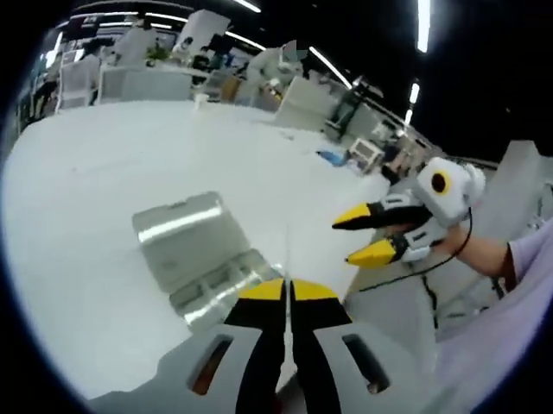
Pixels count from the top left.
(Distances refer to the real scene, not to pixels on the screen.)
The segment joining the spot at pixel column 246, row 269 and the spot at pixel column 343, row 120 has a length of 199.7 cm.
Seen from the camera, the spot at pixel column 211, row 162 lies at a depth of 51.2 cm.
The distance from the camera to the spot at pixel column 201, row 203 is 28.8 cm.
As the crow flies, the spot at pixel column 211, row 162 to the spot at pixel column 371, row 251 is 49.2 cm.
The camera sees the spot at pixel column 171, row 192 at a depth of 35.6 cm.
